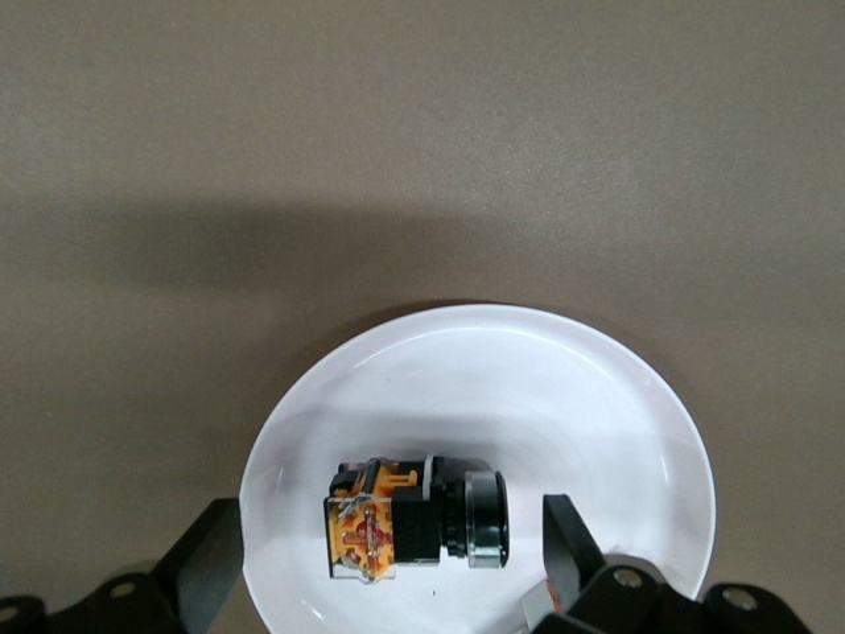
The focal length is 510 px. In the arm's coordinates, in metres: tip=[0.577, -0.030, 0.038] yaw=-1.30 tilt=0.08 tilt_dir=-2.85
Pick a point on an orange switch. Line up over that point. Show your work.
Orange switch: at (411, 517)
Going straight down, the gripper lands at: (397, 445)
Error right in the image ≈ 0.005 m
Error up in the image ≈ -0.014 m
Image right, in the arm's axes = (cos(yaw), sin(yaw)) = (cos(-1.30), sin(-1.30)) = (0.267, -0.964)
Image up, in the arm's axes = (-sin(yaw), cos(yaw)) = (0.964, 0.267)
Move = error right × image right + error up × image up = 0.005 × (0.267, -0.964) + (-0.014) × (0.964, 0.267) = (-0.012, -0.009) m
Target = tip + move = (0.577, -0.030) + (-0.012, -0.009) = (0.565, -0.039) m
Length of the move = √((-0.012)² + (-0.009)²) = 0.015 m
Already lined up (within 0.02 m)? 0.015 < 0.02, so yes
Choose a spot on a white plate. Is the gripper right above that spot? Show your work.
White plate: at (530, 383)
Going straight down, the gripper lands at: (397, 445)
Error right in the image ≈ 0.052 m
Error up in the image ≈ 0.026 m
Image right, in the arm's axes = (cos(yaw), sin(yaw)) = (cos(-1.30), sin(-1.30)) = (0.267, -0.964)
Image up, in the arm's axes = (-sin(yaw), cos(yaw)) = (0.964, 0.267)
Move = error right × image right + error up × image up = 0.052 × (0.267, -0.964) + 0.026 × (0.964, 0.267) = (0.039, -0.043) m
Target = tip + move = (0.577, -0.030) + (0.039, -0.043) = (0.616, -0.073) m
Length of the move = √(0.039² + (-0.043)²) = 0.058 m
Lined up (within 0.02 m)? 0.058 ≥ 0.02, so no
